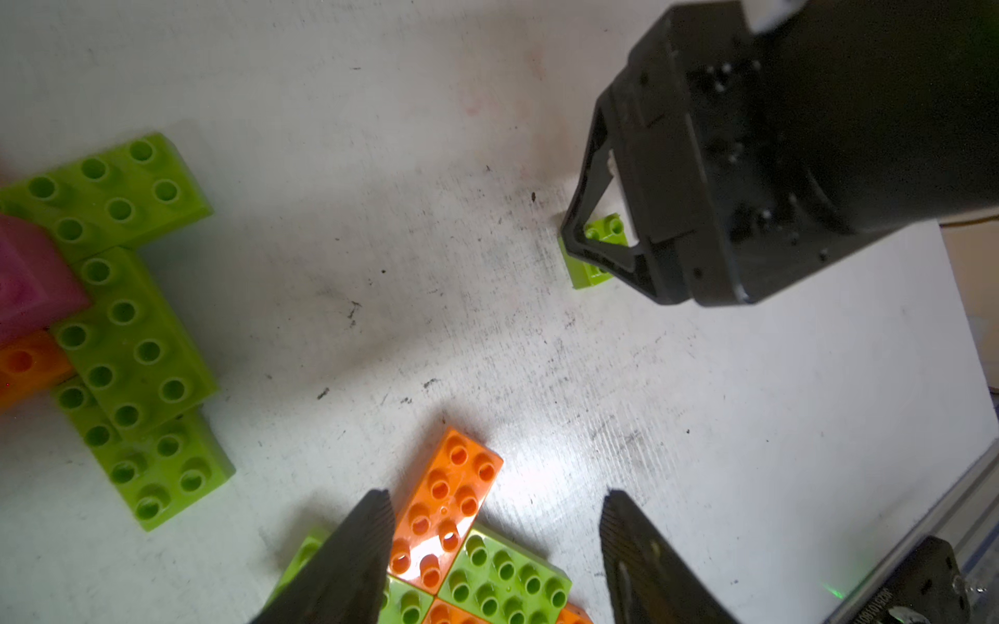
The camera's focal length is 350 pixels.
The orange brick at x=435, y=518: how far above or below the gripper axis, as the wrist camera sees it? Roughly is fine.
66 mm down
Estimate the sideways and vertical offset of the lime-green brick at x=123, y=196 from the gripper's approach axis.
142 mm left / 65 mm up
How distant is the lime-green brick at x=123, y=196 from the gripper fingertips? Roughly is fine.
172 mm
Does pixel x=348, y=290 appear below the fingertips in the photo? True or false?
false
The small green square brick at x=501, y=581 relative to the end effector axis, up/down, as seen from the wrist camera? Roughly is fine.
97 mm down
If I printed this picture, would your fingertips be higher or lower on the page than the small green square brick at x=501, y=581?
higher
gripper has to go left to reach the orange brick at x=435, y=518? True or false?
true
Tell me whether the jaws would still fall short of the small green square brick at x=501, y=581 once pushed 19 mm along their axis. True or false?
true
